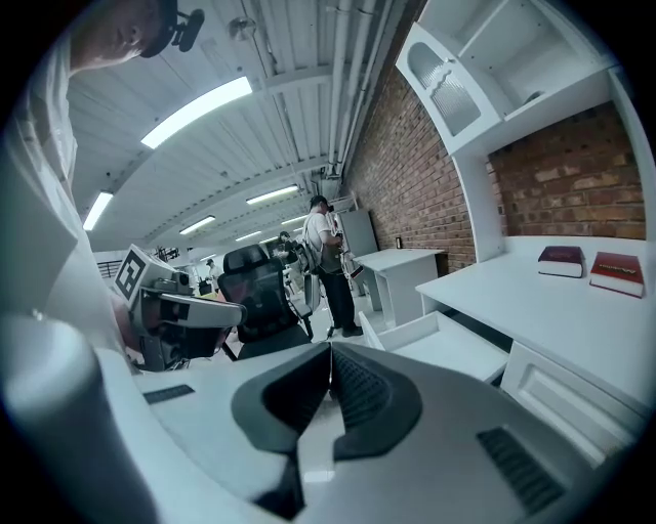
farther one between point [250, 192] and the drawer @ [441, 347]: point [250, 192]
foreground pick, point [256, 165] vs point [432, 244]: point [432, 244]
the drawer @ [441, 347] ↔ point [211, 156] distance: 10.2 ft
